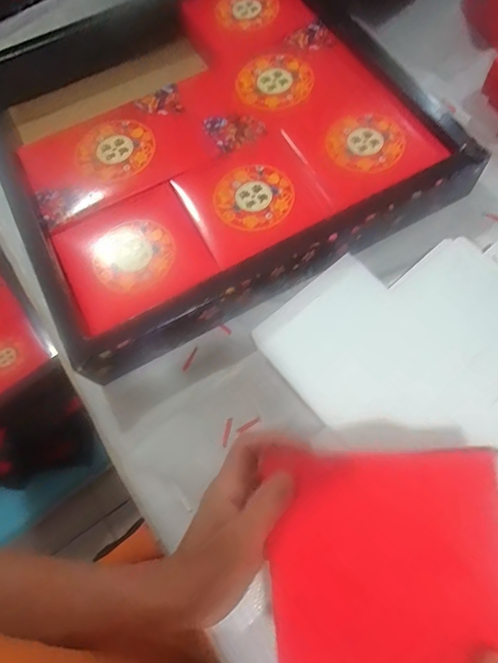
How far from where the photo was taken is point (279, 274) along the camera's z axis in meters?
0.40

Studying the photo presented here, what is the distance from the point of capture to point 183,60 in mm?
588

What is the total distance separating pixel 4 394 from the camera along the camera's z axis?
2.503 feet

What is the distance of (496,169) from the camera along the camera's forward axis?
1.506ft

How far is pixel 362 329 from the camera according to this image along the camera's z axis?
0.39 metres

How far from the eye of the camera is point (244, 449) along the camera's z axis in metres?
0.27

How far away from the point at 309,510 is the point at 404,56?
57.7cm

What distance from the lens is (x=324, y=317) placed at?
0.40 metres

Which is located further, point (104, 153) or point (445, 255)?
point (104, 153)

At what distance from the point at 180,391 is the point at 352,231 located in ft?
0.72

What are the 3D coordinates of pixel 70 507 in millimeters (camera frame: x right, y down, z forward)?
(-386, 384, 950)

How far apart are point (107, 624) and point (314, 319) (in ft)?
0.90

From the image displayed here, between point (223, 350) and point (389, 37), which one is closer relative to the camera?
point (223, 350)

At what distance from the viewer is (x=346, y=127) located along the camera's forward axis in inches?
17.72

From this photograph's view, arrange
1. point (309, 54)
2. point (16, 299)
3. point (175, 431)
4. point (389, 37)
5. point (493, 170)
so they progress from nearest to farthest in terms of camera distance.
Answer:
1. point (175, 431)
2. point (493, 170)
3. point (309, 54)
4. point (389, 37)
5. point (16, 299)

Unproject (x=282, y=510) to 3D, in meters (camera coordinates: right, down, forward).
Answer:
(0.019, 0.102, 0.244)

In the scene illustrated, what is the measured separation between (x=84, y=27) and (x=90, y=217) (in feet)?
0.94

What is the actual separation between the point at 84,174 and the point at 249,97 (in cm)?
19.9

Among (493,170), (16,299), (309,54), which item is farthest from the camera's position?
(16,299)

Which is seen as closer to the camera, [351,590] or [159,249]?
[351,590]

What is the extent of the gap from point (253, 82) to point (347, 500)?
0.46 m

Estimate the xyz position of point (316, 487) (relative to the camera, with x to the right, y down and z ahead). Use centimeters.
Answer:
(3.7, 8.7, 23.7)

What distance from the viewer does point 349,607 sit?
22.4 cm
